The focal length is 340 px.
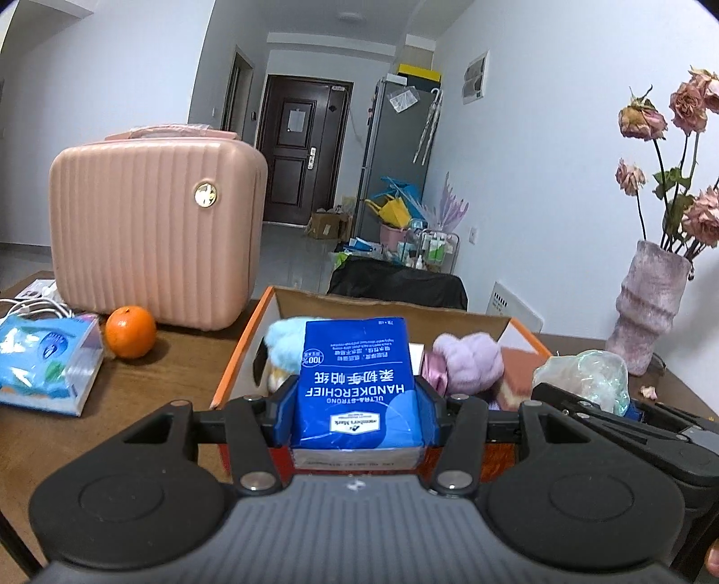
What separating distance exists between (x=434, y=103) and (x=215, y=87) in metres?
1.944

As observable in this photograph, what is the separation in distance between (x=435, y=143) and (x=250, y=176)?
2.700 metres

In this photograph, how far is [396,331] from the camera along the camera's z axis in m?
0.161

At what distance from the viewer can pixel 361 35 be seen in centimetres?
317.9

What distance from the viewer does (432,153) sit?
2.679 m

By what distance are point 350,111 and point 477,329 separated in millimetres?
4421

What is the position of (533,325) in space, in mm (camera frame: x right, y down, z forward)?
(657, 95, 1138)

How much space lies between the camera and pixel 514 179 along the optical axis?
136.8 cm

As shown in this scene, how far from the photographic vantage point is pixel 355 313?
41.5 cm

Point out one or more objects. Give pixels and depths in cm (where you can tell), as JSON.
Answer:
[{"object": "orange cardboard box", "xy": [243, 351], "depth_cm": 26.4}, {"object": "blue tissue box", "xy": [45, 364]}, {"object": "blue handkerchief tissue pack", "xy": [357, 382], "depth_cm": 13.9}, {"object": "puff", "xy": [589, 373], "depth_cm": 16.2}, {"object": "lilac plush", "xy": [472, 364], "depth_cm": 28.3}, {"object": "pink ribbed suitcase", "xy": [153, 229], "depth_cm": 32.7}]

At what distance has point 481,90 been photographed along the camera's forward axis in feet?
5.510

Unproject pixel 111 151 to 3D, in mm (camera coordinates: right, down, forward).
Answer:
(-286, -173, 283)

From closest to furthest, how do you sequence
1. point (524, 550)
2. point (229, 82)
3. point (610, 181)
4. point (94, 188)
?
point (524, 550), point (94, 188), point (610, 181), point (229, 82)

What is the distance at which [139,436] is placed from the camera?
0.237ft

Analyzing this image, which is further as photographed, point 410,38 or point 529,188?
point 410,38

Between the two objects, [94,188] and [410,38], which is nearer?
[94,188]

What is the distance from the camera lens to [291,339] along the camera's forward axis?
0.817ft

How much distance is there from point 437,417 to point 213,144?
33.7 cm
